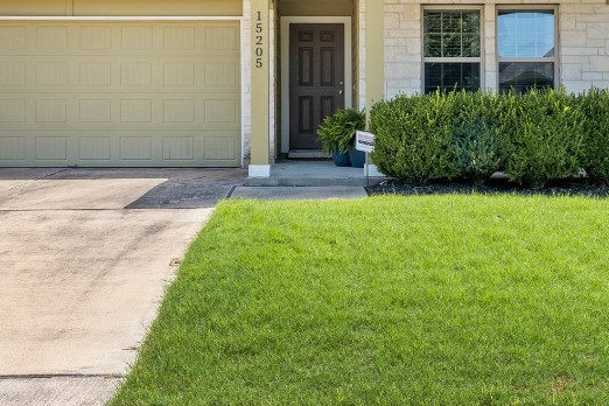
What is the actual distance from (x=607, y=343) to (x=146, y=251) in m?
3.61

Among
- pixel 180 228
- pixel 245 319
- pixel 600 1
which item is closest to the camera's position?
pixel 245 319

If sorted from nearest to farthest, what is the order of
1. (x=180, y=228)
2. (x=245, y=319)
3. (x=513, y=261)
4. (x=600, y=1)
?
(x=245, y=319) < (x=513, y=261) < (x=180, y=228) < (x=600, y=1)

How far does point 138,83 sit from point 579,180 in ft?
21.9

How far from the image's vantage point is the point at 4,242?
6.44 meters

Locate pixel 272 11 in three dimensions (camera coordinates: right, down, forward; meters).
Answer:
(-0.47, -2.86, 10.54)

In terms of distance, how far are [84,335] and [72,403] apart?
2.90 ft

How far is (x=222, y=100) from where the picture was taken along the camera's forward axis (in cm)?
1128

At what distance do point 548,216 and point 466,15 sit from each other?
5.04m

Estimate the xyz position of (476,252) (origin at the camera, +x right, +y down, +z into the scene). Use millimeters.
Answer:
(1265, 349, 5368)

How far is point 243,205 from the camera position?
23.2ft

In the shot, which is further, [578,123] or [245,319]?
[578,123]

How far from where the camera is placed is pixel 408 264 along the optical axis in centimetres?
514

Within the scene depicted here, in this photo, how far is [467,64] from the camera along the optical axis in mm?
10457

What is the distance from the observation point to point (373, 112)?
8574mm

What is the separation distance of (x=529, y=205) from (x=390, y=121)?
2158mm

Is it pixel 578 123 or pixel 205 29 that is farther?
pixel 205 29

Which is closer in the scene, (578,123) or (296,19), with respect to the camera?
(578,123)

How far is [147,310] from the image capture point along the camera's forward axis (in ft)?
15.6

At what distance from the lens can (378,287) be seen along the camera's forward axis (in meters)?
4.72

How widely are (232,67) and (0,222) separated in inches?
197

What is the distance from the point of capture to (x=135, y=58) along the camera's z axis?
1123 centimetres

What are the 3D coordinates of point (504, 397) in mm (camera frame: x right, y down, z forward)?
(914, 869, 3416)
